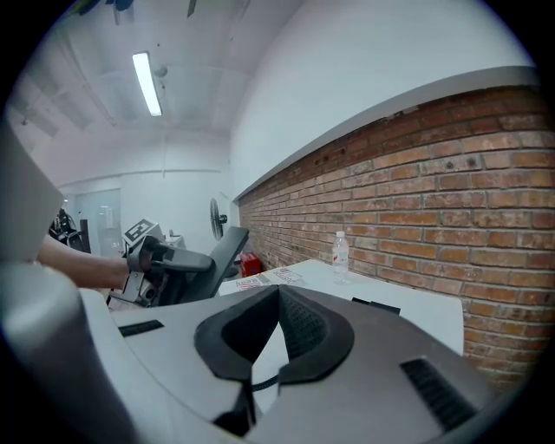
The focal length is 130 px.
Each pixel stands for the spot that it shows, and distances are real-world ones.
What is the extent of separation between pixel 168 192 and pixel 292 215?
281.2 centimetres

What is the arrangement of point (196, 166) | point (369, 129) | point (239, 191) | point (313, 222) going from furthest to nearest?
point (196, 166) → point (239, 191) → point (313, 222) → point (369, 129)

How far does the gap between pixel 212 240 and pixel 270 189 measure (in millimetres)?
2080

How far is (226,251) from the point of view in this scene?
221 millimetres

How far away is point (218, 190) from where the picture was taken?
2.778 metres

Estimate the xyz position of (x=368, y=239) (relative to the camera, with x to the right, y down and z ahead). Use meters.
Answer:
(0.412, 0.082, 0.526)

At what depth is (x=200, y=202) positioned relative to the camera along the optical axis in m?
2.611

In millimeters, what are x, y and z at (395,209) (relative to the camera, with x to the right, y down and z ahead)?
(464, -49, 416)

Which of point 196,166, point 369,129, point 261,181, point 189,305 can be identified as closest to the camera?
point 189,305

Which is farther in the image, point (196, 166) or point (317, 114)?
point (196, 166)

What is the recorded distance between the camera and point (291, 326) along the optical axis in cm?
8.2

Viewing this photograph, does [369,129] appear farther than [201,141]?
No

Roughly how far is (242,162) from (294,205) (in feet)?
4.108

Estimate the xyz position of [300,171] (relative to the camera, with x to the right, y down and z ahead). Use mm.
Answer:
(162, -373, 922)

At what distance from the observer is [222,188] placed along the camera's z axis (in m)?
2.809

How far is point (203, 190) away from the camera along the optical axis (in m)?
2.629

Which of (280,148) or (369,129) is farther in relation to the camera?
(280,148)

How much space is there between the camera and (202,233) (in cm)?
263.8

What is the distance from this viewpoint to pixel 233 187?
245.5 cm

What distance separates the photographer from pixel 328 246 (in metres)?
0.747

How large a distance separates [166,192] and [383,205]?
11.189ft

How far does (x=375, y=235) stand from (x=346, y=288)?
0.857 feet

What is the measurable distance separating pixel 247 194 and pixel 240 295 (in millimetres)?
2190
